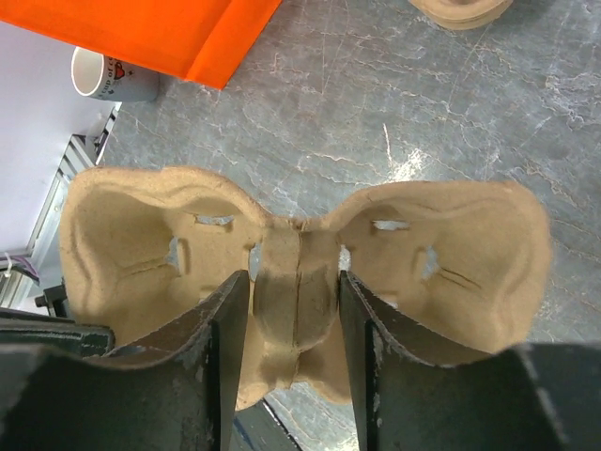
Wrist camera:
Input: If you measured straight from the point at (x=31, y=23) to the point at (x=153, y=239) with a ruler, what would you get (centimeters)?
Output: 21.2 cm
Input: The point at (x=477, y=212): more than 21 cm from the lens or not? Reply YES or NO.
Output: NO
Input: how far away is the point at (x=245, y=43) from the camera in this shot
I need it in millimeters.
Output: 413 mm
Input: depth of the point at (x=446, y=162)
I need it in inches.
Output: 12.8 in
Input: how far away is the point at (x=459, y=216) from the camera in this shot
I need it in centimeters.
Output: 15.3 cm
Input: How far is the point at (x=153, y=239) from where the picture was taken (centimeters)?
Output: 18.1 cm
